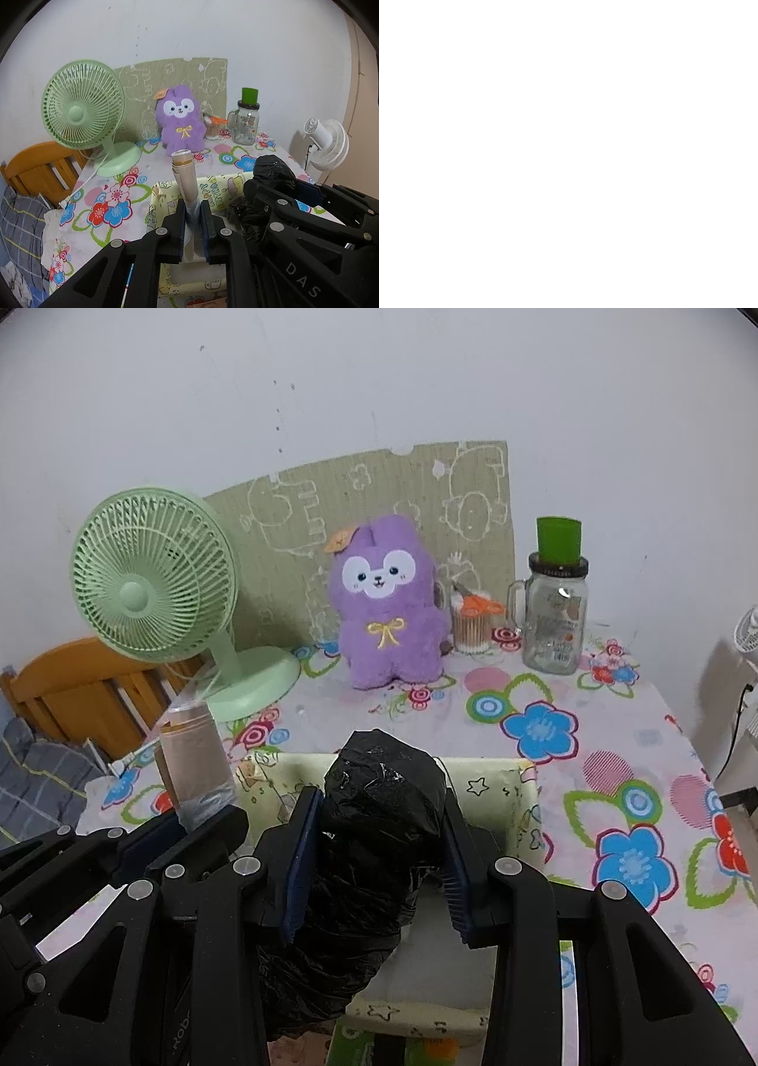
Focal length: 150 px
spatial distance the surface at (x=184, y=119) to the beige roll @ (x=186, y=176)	13.2 in
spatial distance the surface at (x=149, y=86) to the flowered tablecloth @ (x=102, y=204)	15.3 in
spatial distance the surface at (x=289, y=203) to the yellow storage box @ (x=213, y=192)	6.3 in
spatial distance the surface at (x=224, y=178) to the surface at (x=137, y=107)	15.9 in
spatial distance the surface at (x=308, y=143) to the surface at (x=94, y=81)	43.4 in
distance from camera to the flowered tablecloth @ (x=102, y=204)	11.9 in
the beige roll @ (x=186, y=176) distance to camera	3.9 in
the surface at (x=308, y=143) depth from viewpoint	28.7 in
